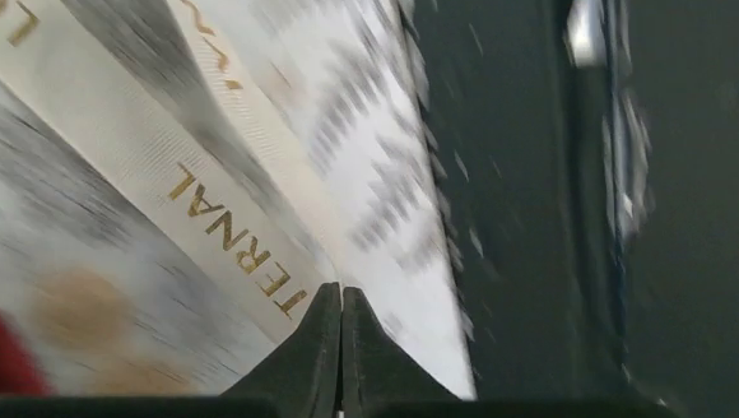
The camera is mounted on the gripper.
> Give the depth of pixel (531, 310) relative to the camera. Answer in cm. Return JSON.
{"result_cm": 20}
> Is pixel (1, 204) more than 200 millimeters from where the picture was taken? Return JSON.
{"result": false}
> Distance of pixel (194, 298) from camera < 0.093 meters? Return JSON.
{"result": false}
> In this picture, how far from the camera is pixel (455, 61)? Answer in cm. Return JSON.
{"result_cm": 16}
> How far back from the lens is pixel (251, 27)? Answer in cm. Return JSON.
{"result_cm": 15}
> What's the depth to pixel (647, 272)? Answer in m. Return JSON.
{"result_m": 0.21}
